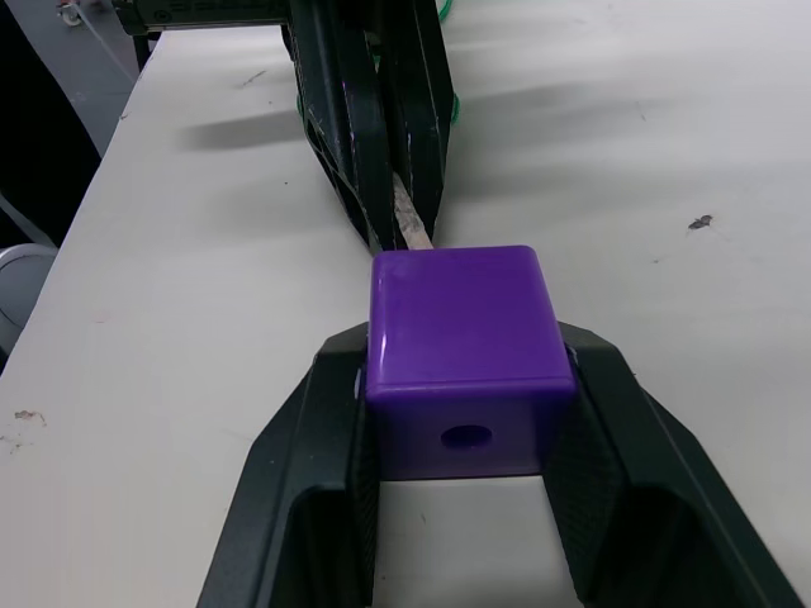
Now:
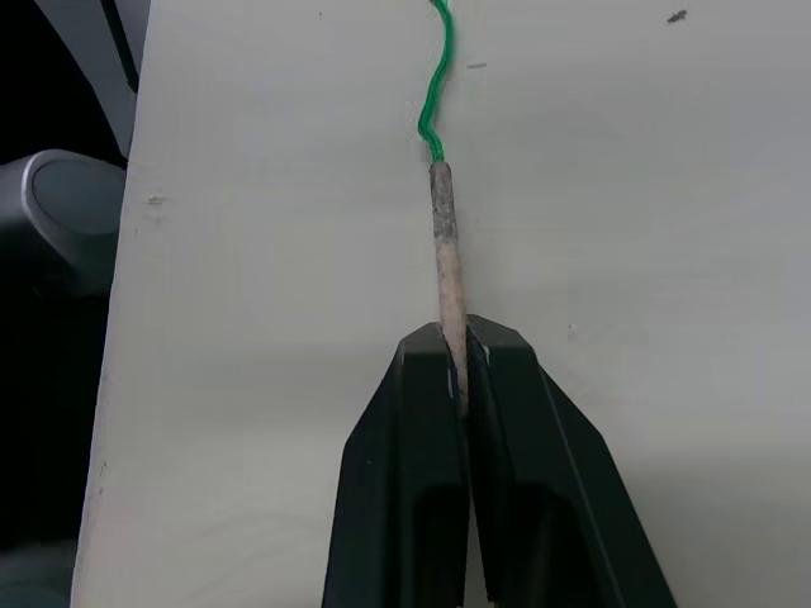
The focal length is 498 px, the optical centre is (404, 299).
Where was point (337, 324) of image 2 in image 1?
hidden
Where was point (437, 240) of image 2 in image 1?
moved
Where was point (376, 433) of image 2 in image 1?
on the gripper
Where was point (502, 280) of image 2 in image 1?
hidden
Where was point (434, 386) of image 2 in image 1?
on the gripper
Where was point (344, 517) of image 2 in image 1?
on the gripper
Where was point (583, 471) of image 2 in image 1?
on the gripper
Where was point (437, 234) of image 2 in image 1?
moved
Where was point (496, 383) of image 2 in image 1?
on the gripper
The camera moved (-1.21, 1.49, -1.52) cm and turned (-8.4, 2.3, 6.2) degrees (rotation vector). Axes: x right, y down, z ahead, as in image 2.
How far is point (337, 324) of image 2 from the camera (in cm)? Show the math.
Same point in image 1: hidden, so can't triangulate
Estimated depth: about 11.0 cm
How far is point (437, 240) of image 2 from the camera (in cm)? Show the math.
Same point in image 1: it moved, so can't triangulate
Estimated depth: about 10.2 cm
